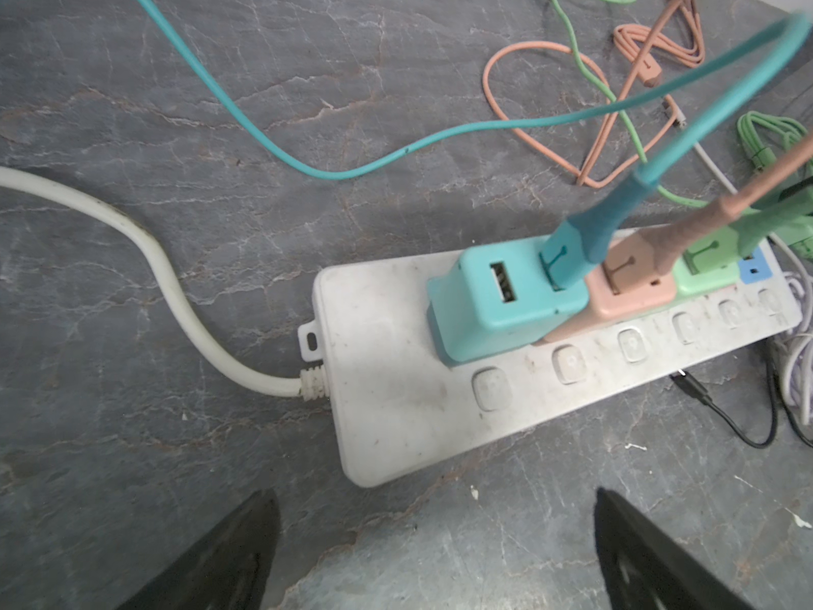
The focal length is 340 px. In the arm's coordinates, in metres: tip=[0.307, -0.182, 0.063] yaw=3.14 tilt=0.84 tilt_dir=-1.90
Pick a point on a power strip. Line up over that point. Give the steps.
Power strip: pixel (390, 412)
Where the gripper would land: (408, 484)
Gap right in the image ≈ -0.008 m
Gap up in the image ≈ 0.023 m
Image right, in the arm's axes = (cos(yaw), sin(yaw)) = (cos(3.14), sin(3.14)) = (-1.000, 0.002)
Image up, in the arm's axes = (-sin(yaw), cos(yaw)) = (-0.002, -1.000)
Move = gap right × image right + gap up × image up = -0.008 × (-1.000, 0.002) + 0.023 × (-0.002, -1.000) = (0.008, -0.023) m
Goal = tip + move = (0.307, -0.182) + (0.008, -0.023) = (0.315, -0.205) m
Distance to move = √(0.008² + (-0.023)²) = 0.024 m
Already lined up (within 0.02 m)? 0.024 ≥ 0.02, so no
